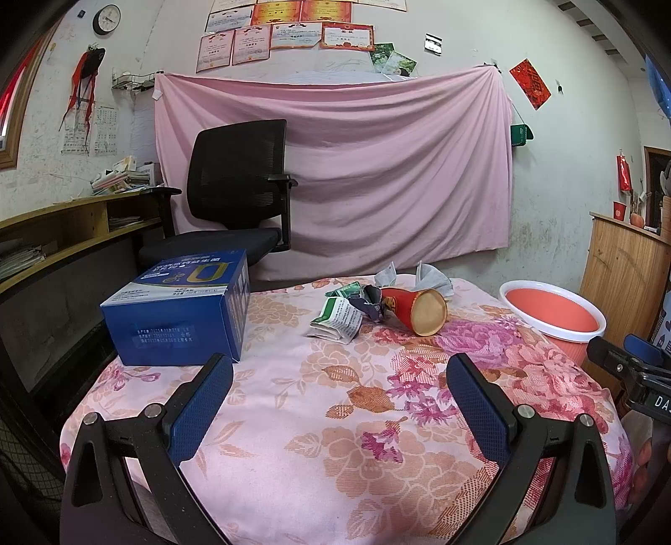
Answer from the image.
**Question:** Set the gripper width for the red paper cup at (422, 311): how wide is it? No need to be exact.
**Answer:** Probably around 4 centimeters.

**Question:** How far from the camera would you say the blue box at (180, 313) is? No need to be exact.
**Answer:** About 20 centimeters.

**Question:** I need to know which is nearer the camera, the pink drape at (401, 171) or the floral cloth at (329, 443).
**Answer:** Going with the floral cloth.

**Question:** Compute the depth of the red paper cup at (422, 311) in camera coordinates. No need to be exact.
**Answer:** Depth: 27 centimeters.

